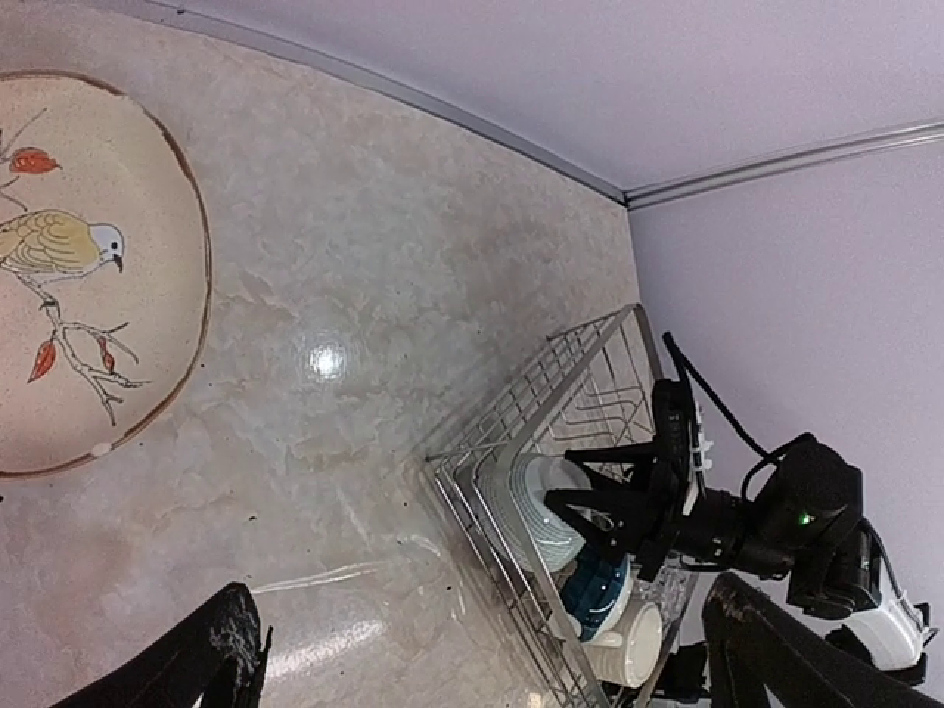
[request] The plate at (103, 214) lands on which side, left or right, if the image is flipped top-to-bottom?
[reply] left
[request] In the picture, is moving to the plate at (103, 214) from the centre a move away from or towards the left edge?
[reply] towards
